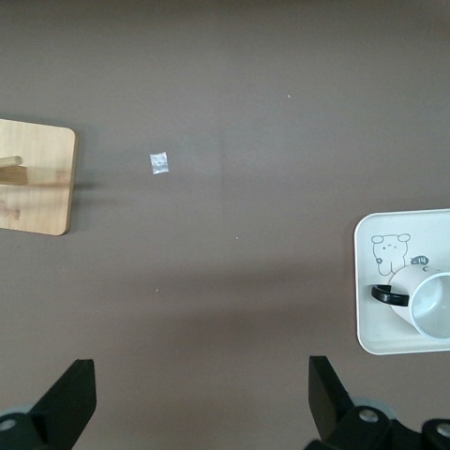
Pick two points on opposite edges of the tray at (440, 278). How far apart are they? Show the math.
Real size ~ 21.8 cm
Edge pixels: (437, 210), (445, 350)
Size in the image = sqrt((445 - 437)**2 + (350 - 210)**2) = 140 px
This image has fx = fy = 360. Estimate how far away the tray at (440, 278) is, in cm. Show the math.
Depth = focal length * real size / size in the image = 360 * 21.8 / 140 = 56.1 cm
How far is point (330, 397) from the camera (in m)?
0.12
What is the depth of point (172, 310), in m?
0.56
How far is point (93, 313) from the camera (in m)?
0.56
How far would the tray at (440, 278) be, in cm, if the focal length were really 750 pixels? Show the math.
Depth = focal length * real size / size in the image = 750 * 21.8 / 140 = 116.8 cm
